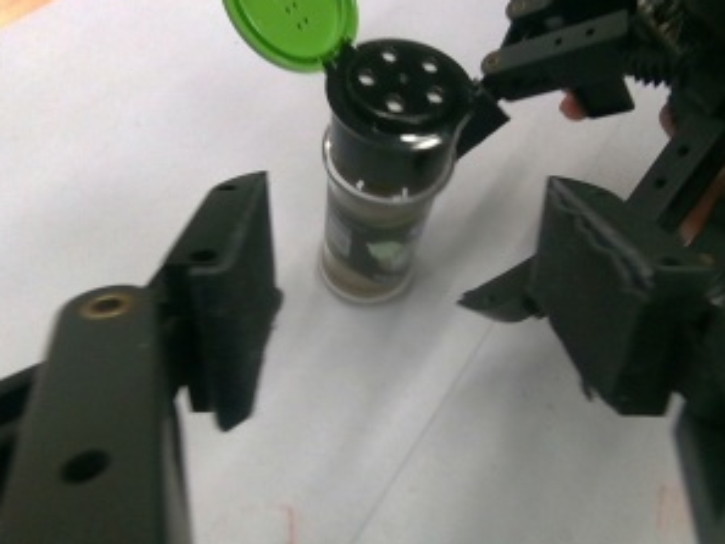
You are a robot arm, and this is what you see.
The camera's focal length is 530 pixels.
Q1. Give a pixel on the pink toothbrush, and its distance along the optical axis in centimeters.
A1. No pink toothbrush in this image

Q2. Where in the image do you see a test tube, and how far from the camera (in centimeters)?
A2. Not visible

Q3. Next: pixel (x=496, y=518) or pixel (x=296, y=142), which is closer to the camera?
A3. Pixel (x=496, y=518)

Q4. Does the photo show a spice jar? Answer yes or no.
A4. Yes

